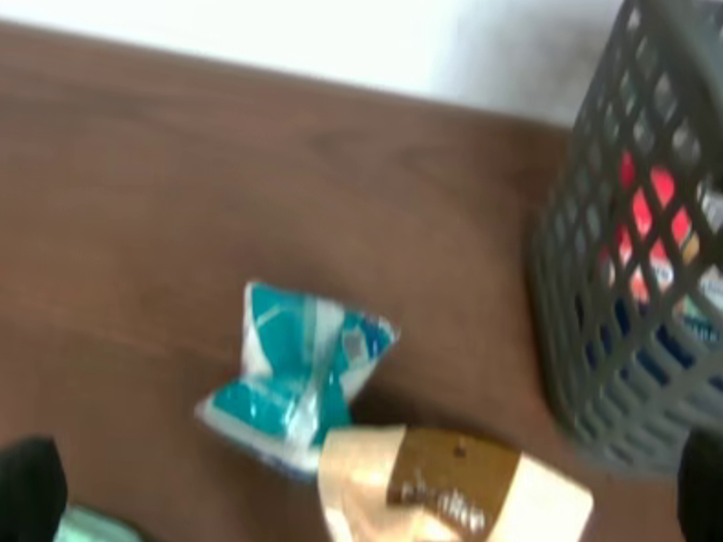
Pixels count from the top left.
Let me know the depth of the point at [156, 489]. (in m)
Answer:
0.368 m
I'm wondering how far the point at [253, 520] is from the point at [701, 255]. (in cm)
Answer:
28.8 cm
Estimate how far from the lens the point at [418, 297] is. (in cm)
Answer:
48.8 cm
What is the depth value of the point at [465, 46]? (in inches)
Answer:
23.5 in
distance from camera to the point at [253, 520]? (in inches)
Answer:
14.4 in
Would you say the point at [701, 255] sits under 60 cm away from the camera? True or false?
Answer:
True
